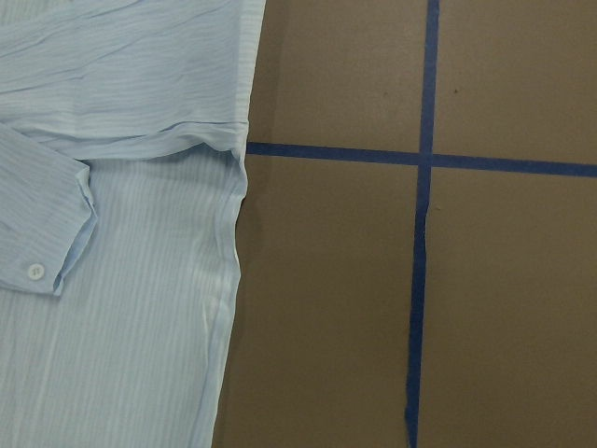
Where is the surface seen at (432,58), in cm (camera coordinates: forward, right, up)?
(34.2, 10.5, 13.0)

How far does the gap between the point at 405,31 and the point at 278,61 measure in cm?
10.5

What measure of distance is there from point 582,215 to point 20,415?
17.40 inches

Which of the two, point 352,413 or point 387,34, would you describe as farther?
point 387,34

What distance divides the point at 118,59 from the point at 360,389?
321 mm

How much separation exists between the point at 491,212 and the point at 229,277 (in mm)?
202

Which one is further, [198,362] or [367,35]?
[367,35]

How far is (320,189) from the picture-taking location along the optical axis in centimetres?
33.2

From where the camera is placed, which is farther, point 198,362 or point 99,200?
point 99,200

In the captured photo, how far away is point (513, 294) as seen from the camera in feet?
1.03

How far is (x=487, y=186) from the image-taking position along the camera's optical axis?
0.33 meters

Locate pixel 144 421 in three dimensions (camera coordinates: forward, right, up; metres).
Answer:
(0.313, -0.113, -0.145)

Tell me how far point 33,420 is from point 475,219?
360 mm

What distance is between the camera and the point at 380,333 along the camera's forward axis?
0.32m

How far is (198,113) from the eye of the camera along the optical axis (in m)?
0.34

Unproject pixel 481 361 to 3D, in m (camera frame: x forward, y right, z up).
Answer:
(0.309, 0.130, -0.100)

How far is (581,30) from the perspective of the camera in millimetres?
339

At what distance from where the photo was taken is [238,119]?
0.33m

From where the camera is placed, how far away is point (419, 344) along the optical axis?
1.025 ft

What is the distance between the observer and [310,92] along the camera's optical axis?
0.34 metres

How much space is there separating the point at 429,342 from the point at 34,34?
1.324 feet
